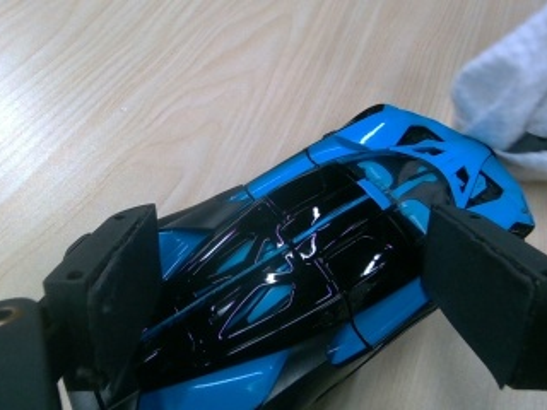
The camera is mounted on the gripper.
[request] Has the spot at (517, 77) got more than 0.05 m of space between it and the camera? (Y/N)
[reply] Y
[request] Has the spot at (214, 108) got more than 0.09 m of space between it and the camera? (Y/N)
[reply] Y
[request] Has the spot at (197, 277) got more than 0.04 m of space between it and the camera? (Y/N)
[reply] Y
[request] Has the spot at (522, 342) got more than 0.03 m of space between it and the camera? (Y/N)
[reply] Y
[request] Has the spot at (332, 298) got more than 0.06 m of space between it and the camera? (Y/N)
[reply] Y
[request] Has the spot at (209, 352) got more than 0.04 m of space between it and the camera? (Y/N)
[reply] Y
